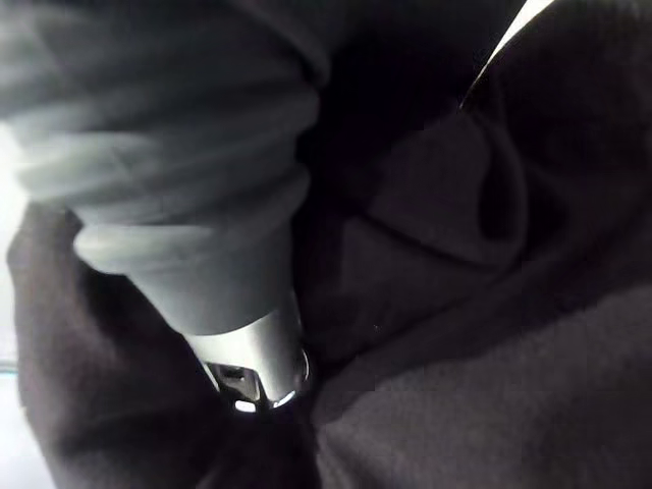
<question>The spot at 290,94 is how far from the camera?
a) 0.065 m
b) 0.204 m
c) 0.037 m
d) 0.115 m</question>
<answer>a</answer>
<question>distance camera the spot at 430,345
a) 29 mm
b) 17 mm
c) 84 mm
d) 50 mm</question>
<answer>c</answer>
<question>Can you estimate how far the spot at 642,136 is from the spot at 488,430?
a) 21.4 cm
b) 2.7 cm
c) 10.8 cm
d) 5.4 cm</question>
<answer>c</answer>
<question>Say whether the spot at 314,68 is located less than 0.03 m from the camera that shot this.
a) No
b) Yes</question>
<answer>a</answer>
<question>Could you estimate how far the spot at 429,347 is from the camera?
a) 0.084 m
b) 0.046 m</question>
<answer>a</answer>
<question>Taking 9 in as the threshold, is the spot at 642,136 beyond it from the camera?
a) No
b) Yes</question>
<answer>a</answer>
